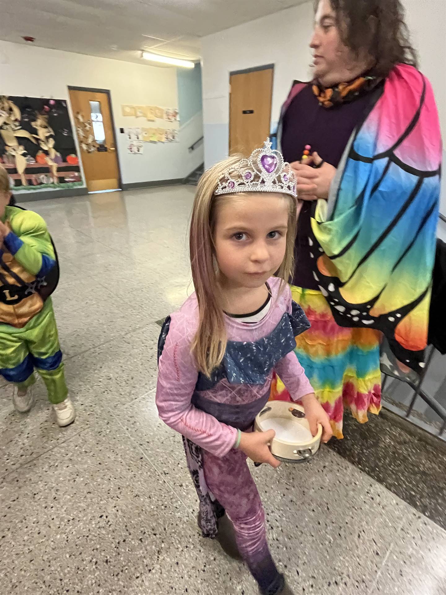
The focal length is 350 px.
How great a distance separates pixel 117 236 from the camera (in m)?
4.23

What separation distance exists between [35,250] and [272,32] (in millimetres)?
4944

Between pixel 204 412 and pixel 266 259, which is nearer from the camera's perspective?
pixel 266 259

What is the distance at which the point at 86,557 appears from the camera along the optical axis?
108 centimetres

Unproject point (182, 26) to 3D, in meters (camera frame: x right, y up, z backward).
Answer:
(-0.58, 3.93, -5.00)

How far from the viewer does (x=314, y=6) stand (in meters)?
0.94

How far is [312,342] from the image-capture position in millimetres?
1183

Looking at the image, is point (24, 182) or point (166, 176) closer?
point (24, 182)

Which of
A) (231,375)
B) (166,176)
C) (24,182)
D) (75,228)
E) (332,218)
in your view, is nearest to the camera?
(231,375)

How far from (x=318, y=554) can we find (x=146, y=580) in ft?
1.76

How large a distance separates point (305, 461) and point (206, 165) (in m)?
7.01

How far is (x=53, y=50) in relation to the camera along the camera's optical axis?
20.1ft

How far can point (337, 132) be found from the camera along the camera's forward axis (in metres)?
0.96

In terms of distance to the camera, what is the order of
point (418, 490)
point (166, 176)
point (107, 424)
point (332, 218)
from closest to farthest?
point (332, 218) → point (418, 490) → point (107, 424) → point (166, 176)

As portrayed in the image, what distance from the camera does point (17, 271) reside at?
1251mm

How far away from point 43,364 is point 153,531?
77cm

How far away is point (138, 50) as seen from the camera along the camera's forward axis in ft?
20.3

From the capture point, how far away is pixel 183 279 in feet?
9.81

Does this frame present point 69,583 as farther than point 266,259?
Yes

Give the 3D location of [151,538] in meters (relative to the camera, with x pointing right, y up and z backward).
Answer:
(-0.23, -0.78, -1.12)

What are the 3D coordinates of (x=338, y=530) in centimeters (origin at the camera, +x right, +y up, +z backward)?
(38, -78, -115)

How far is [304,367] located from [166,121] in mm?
8276

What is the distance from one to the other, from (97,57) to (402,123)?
7.76 meters
